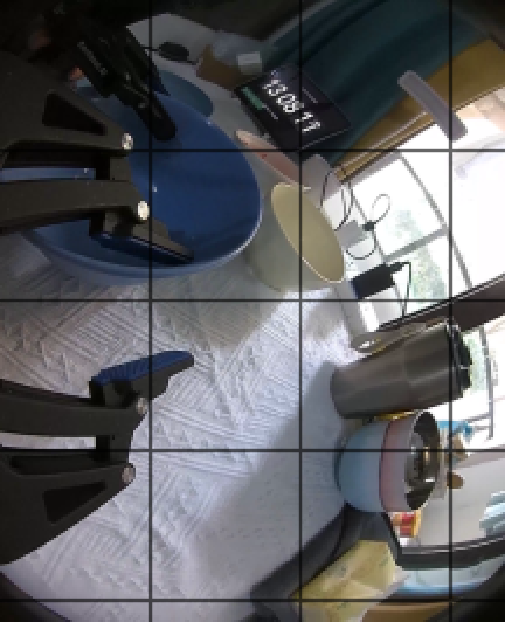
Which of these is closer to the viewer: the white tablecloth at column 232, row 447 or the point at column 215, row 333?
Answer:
the white tablecloth at column 232, row 447
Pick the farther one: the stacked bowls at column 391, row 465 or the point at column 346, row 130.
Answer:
the point at column 346, row 130
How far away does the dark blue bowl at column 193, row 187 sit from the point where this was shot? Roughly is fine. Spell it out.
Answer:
seventeen centimetres
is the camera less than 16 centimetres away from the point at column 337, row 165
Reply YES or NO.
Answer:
NO
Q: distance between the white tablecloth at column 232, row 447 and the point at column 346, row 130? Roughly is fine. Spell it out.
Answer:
fifty-six centimetres
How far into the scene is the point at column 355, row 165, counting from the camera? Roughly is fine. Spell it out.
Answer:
forty centimetres
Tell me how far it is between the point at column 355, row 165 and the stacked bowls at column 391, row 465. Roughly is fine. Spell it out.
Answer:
fifty-one centimetres
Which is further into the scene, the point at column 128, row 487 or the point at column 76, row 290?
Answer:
the point at column 76, row 290
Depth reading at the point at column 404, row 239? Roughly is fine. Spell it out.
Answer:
one hundred fifty-seven centimetres
